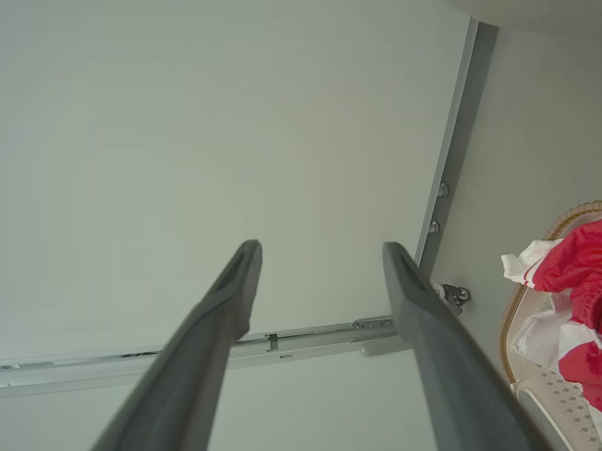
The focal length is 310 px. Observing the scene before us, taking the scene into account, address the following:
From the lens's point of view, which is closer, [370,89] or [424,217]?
[370,89]

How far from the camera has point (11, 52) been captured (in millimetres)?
481

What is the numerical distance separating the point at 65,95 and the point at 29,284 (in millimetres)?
457

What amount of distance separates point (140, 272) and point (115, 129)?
13.11 inches

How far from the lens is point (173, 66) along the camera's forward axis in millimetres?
534

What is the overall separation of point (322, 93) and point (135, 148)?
37.3 centimetres

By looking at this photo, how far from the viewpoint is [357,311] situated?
0.920 metres

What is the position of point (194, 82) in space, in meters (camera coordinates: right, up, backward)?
(-0.190, 0.256, -0.553)

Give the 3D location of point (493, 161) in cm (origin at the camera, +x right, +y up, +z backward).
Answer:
(40.0, 13.3, -62.2)

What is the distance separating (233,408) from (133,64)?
725 mm

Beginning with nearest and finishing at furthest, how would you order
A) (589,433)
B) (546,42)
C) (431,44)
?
(589,433)
(546,42)
(431,44)

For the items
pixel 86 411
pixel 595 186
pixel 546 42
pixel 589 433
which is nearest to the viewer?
pixel 589 433

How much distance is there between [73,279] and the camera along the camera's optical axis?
2.344 feet

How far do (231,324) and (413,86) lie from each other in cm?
64.5

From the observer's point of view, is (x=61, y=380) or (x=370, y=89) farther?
(x=61, y=380)

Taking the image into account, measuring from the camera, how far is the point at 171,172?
626mm

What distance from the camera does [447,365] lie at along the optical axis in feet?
0.216

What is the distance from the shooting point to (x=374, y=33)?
1.782 feet

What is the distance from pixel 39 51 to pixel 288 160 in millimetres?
454

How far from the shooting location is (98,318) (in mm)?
793

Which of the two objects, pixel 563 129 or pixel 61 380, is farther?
pixel 61 380

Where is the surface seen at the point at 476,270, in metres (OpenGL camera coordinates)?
(0.411, -0.106, -0.704)

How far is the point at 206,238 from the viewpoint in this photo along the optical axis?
2.350 ft
